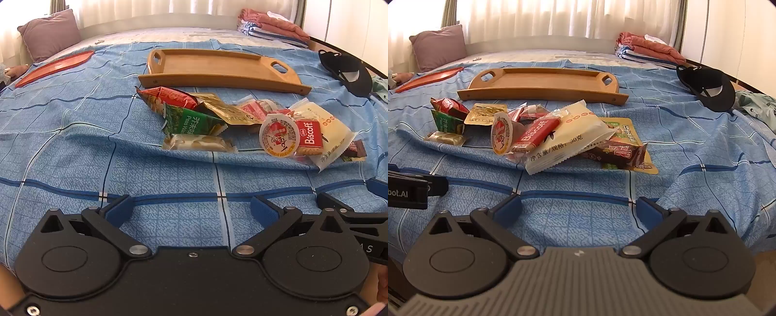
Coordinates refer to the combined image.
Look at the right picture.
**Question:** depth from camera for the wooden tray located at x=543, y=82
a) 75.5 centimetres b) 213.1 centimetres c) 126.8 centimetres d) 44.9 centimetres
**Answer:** d) 44.9 centimetres

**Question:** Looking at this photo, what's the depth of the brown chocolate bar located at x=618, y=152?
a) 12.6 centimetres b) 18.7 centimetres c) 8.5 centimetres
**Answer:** b) 18.7 centimetres

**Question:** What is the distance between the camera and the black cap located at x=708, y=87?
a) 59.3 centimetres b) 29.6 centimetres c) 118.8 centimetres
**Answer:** a) 59.3 centimetres

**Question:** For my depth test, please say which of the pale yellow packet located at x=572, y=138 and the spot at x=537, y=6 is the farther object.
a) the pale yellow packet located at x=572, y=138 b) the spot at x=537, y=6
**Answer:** b) the spot at x=537, y=6

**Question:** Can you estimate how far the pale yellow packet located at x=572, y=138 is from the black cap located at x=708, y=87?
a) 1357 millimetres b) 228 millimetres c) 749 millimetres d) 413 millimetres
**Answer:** c) 749 millimetres

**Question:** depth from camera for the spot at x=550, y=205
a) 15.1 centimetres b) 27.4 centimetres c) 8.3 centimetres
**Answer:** a) 15.1 centimetres

